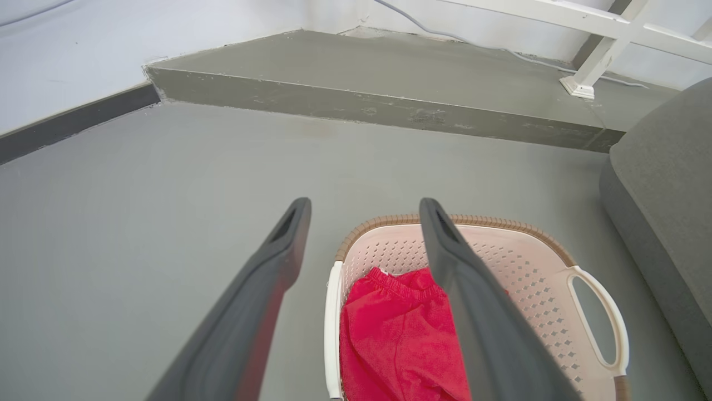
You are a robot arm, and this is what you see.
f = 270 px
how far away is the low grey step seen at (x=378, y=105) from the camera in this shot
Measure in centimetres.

56.4 centimetres.

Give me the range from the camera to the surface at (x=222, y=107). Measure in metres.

0.566 metres.

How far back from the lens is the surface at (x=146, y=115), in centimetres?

52.6 centimetres.

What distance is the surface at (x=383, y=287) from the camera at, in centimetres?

34.1 centimetres.

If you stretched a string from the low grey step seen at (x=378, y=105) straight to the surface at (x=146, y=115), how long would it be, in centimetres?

46.8 centimetres.

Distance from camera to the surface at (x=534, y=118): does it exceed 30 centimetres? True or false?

True.

